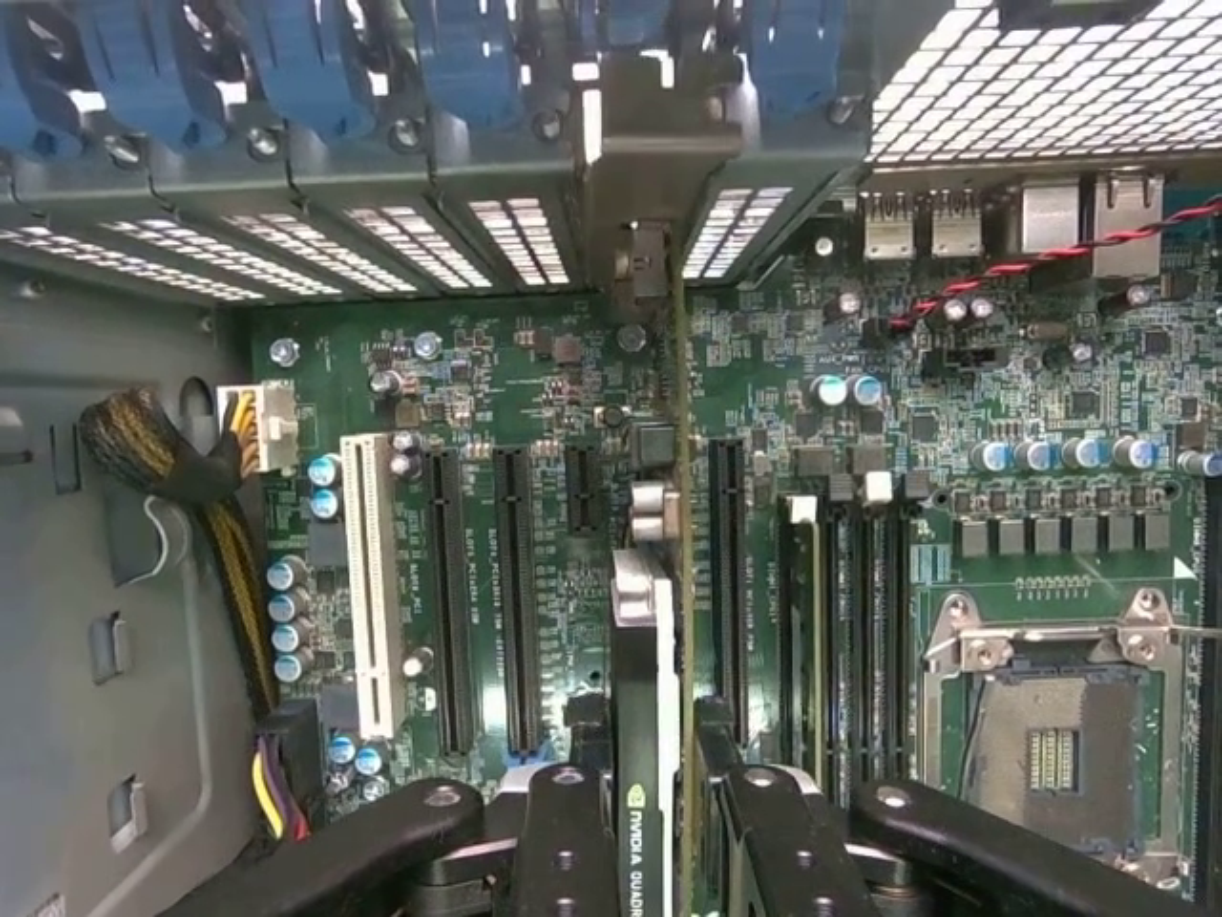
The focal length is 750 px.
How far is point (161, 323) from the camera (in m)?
0.187
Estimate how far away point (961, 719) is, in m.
0.221
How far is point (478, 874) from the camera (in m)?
0.095
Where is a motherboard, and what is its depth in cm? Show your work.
Pixel: (951, 514)
Endpoints: (275, 588), (1205, 560)
Size in pixels = √((1205 - 275)² + (588 - 560)²) = 930 px
Real size ≈ 27.1 cm
Depth = focal length · real size / size in pixels = 750 · 27.1 / 930 = 21.9 cm
